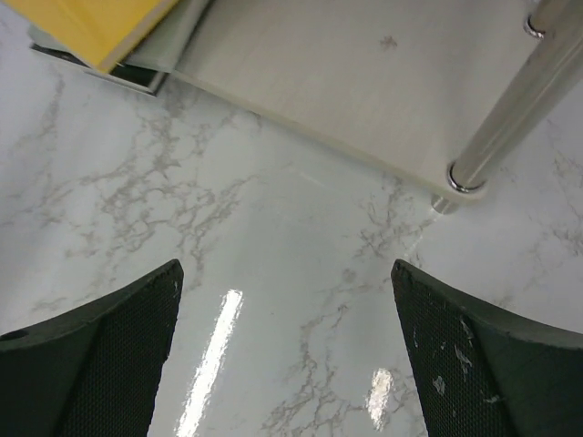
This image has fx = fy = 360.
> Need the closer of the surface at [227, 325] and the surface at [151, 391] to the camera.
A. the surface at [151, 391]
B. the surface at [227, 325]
A.
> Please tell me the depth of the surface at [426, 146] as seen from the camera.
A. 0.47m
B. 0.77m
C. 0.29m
C.
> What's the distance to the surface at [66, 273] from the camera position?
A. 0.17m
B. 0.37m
B.
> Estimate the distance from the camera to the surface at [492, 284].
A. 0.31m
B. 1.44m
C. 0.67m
A.
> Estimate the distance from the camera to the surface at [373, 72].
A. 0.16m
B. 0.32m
B.
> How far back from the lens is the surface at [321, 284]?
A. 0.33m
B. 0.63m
A.
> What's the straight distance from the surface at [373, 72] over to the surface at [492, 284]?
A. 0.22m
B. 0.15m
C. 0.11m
A.
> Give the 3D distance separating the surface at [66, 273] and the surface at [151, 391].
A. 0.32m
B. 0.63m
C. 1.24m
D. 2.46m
A.
